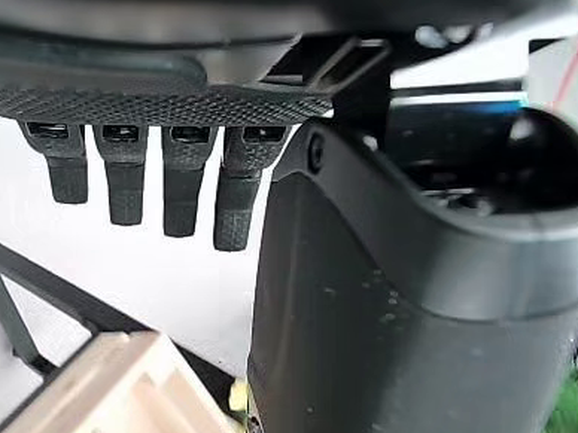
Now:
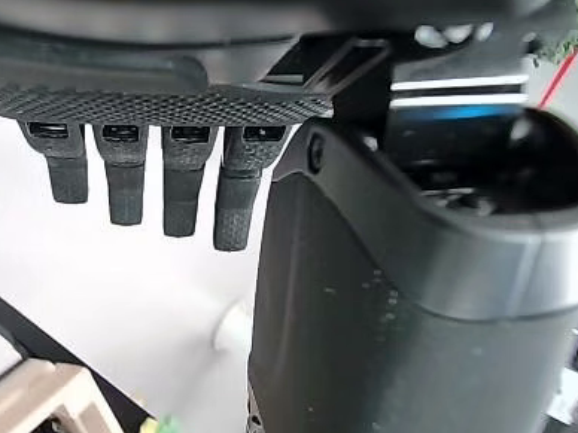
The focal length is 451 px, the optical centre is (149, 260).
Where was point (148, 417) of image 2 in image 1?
[234, 378]
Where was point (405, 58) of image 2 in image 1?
on the gripper
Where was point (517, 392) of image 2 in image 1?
on the gripper
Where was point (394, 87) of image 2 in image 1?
on the gripper
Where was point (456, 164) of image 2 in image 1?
on the gripper
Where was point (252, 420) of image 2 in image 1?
on the gripper
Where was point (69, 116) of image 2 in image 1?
on the gripper
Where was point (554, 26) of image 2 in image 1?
on the gripper
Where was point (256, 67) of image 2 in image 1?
on the gripper
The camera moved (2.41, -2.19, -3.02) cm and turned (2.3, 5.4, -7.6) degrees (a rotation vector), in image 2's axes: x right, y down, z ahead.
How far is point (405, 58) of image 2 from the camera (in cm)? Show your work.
Same point in image 1: it moves with the camera, so can't triangulate
Depth ≈ 5.5 cm
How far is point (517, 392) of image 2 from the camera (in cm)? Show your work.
Same point in image 1: it moves with the camera, so can't triangulate
Depth ≈ 5.3 cm
